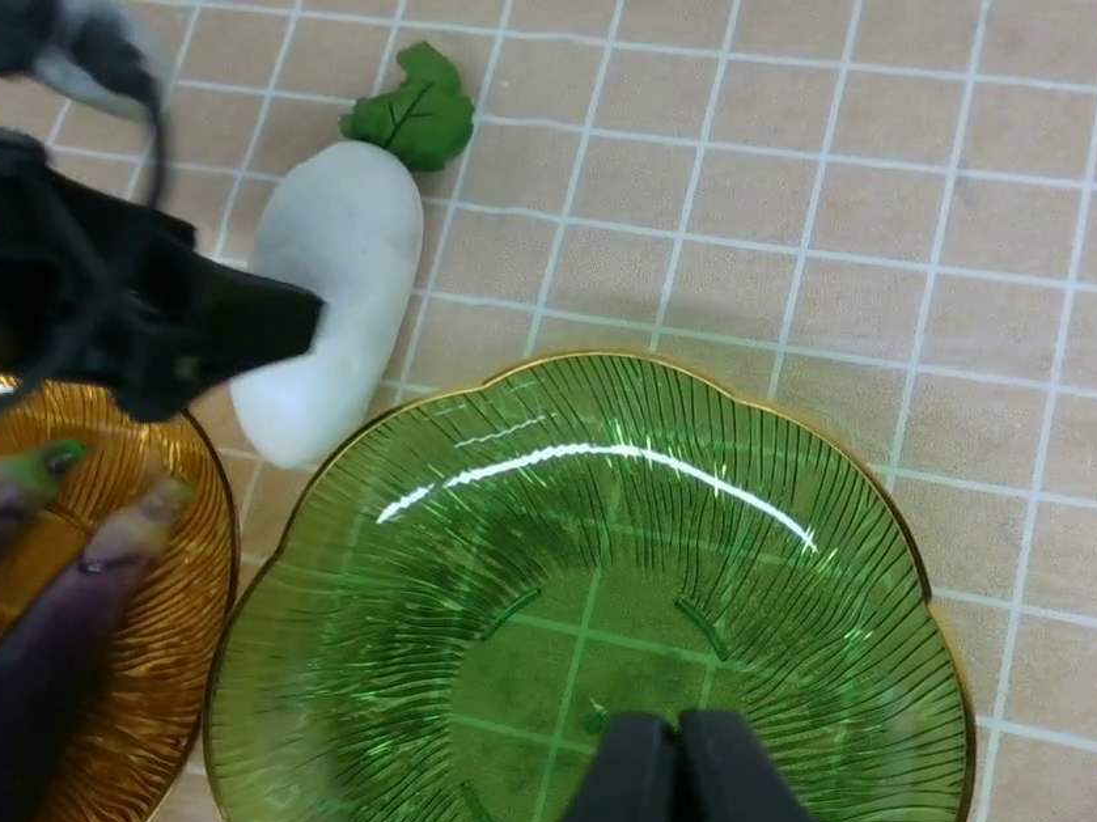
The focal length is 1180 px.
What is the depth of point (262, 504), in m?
0.451
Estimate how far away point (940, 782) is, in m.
0.357
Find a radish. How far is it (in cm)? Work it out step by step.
Pixel: (339, 233)
Endpoints: (261, 222), (415, 276)
Apparent size = sqrt((415 - 261)^2 + (276 - 222)^2) = 163 px
Real size ≈ 5.7 cm
Distance from the camera = focal length * real size / apparent size = 1180 * 5.7 / 163 = 41.3 cm
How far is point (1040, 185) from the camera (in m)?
0.436
